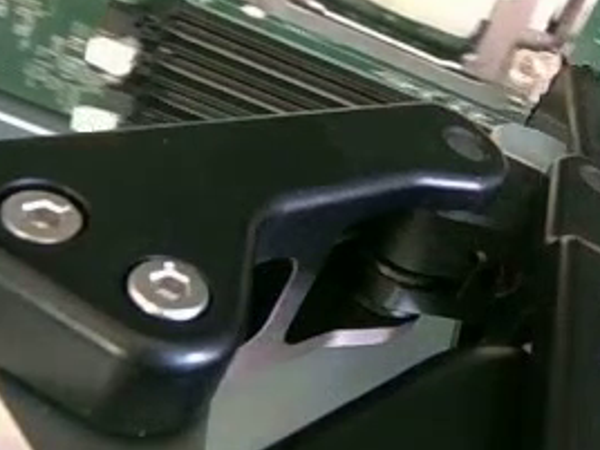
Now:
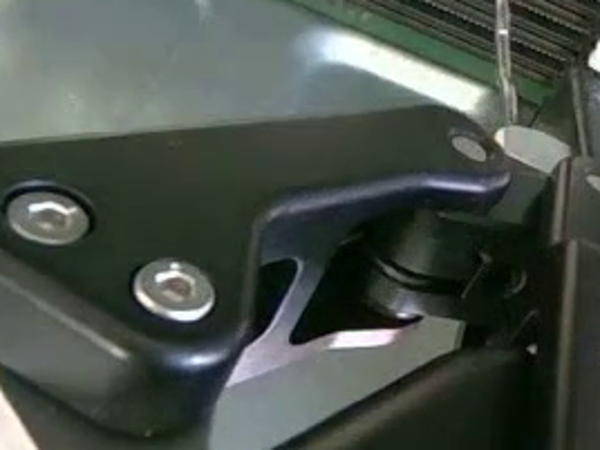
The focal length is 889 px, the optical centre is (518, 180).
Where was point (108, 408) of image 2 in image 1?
on the gripper
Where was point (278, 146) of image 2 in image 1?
on the gripper
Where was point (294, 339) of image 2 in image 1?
on the gripper
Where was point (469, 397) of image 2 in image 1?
on the gripper
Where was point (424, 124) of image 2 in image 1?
on the gripper
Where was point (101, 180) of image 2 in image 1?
on the gripper
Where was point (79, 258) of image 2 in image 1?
on the gripper
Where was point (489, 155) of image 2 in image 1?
on the gripper
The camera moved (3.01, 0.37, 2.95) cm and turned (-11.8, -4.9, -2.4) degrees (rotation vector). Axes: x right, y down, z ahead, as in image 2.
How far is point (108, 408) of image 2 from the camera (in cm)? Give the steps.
In image 1: it moves with the camera, so can't triangulate
Estimated depth: about 6.9 cm
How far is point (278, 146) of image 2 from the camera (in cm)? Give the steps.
In image 1: it moves with the camera, so can't triangulate
Estimated depth: about 9.6 cm
